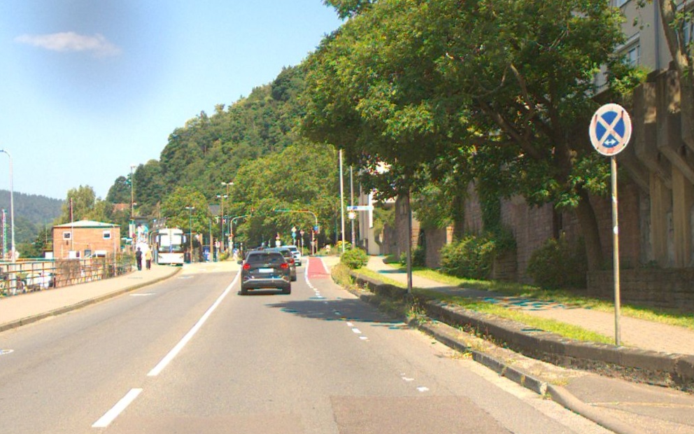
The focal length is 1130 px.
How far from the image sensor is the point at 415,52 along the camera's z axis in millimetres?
22306

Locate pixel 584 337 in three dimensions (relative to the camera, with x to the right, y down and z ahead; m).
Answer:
(3.25, 1.58, 15.61)

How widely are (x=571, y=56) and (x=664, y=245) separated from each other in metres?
4.44

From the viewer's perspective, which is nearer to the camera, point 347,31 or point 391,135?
point 391,135

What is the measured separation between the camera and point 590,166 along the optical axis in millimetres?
25154

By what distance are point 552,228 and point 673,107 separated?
36.7 ft

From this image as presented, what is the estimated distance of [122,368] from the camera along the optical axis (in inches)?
611

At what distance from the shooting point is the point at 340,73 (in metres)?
23.5

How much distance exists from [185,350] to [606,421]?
31.1 ft

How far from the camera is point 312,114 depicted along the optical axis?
91.1 feet

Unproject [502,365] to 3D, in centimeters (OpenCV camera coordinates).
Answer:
(204, 185, 1485)

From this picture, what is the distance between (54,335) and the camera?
23.3 meters

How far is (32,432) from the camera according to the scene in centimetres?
961

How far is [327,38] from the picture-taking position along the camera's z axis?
2790cm

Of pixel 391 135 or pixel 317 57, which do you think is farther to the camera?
pixel 317 57

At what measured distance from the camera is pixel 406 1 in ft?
76.8

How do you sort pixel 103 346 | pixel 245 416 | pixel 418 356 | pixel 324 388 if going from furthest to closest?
pixel 103 346 > pixel 418 356 > pixel 324 388 > pixel 245 416

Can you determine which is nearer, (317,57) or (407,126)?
(407,126)

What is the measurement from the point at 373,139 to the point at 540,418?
1482 centimetres

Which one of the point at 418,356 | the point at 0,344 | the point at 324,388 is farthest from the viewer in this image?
the point at 0,344

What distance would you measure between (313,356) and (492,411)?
20.1ft

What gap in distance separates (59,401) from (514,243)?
28.3 metres

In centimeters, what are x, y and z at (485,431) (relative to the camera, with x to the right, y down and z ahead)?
(120, 177, 983)
